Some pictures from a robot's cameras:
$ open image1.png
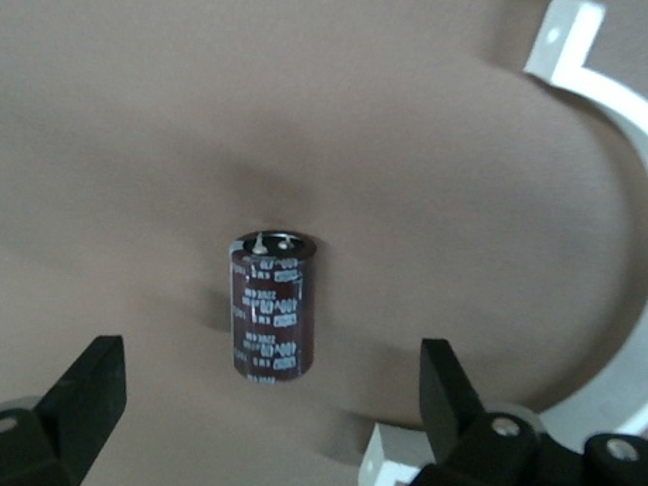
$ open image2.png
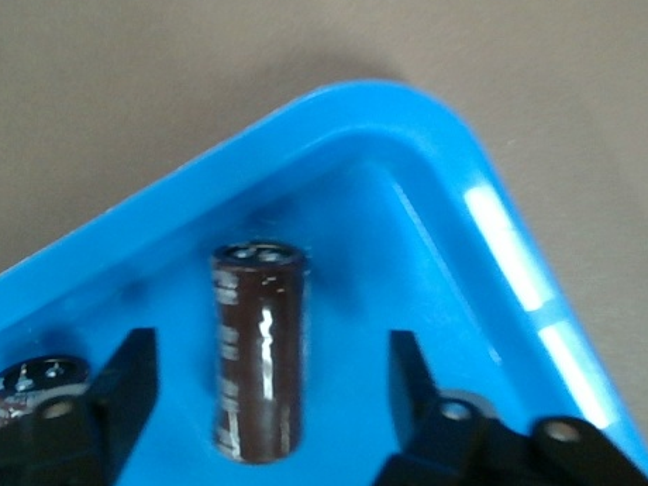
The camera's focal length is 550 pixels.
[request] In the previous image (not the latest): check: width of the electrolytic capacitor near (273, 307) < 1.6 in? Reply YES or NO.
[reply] YES.
